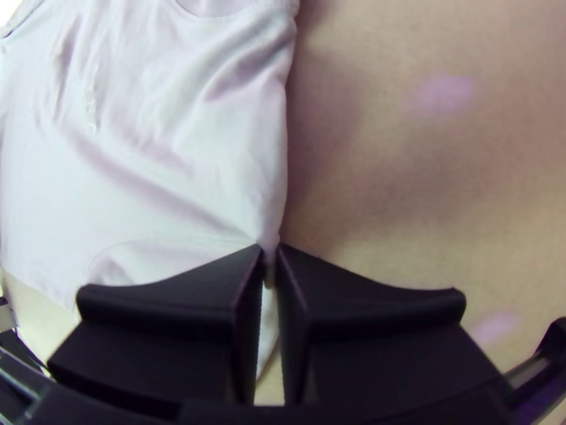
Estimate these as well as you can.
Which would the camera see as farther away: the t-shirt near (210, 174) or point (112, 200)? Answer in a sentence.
From the camera's viewpoint, the farther of the t-shirt near (210, 174) and point (112, 200) is point (112, 200).

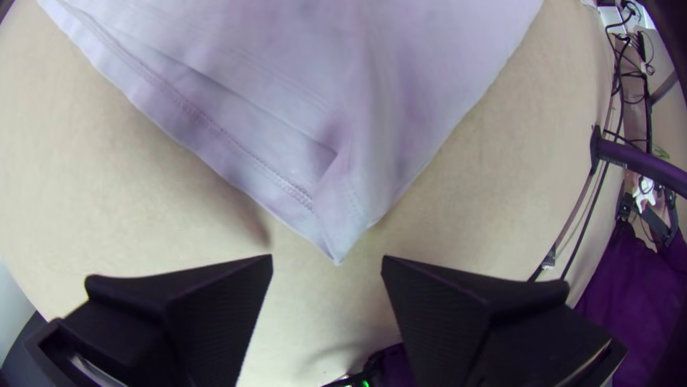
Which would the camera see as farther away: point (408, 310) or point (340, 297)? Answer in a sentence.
From the camera's viewpoint, the farther of point (408, 310) and point (340, 297) is point (340, 297).

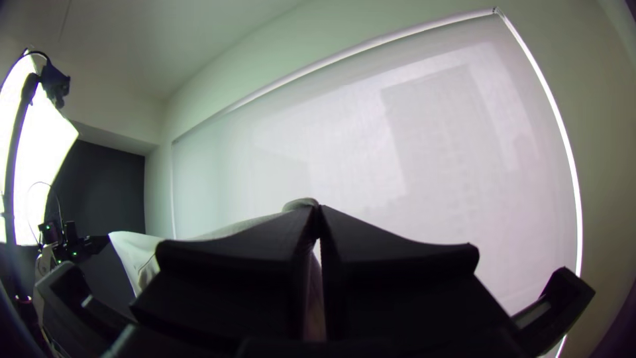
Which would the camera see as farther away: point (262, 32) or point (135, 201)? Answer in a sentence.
From the camera's viewpoint, the farther of point (262, 32) and point (135, 201) is point (135, 201).

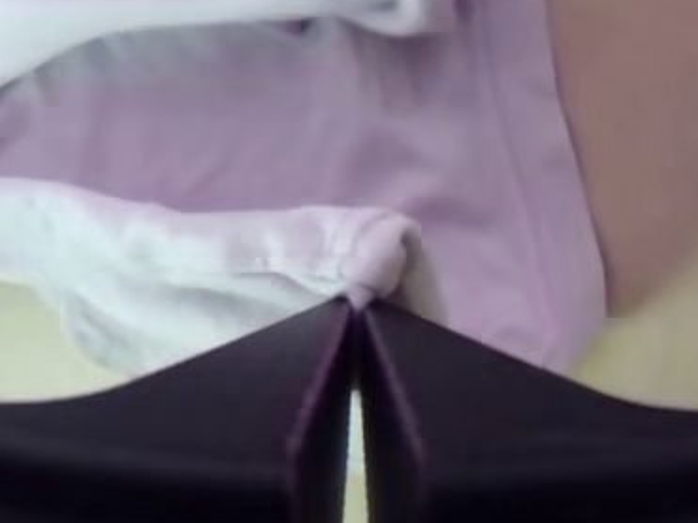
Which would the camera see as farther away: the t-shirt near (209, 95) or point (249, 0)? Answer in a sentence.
From the camera's viewpoint, the farther of the t-shirt near (209, 95) and point (249, 0) is the t-shirt near (209, 95).

